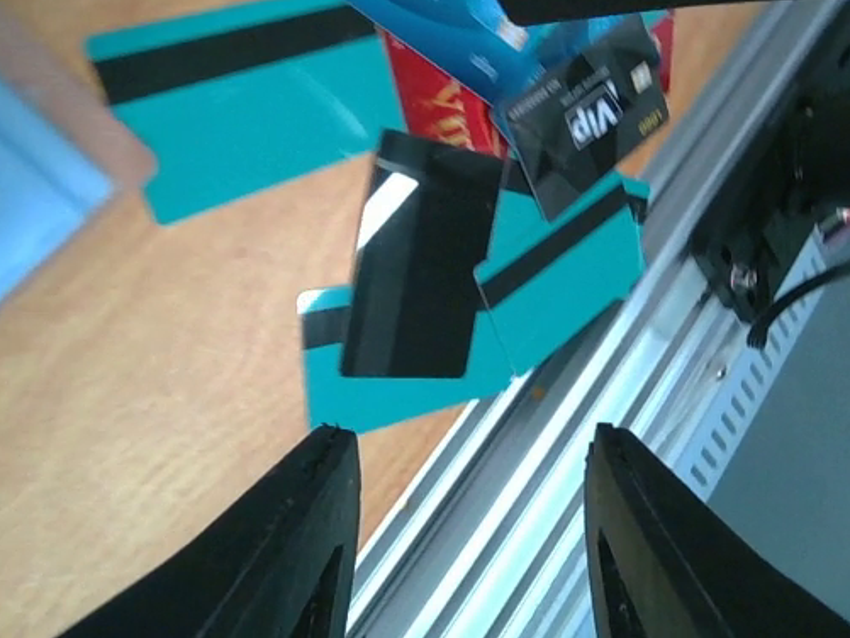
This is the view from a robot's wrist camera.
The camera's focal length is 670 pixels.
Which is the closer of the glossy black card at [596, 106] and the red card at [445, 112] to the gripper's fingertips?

the red card

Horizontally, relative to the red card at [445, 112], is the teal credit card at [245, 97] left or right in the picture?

left

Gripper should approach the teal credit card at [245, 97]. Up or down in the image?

up

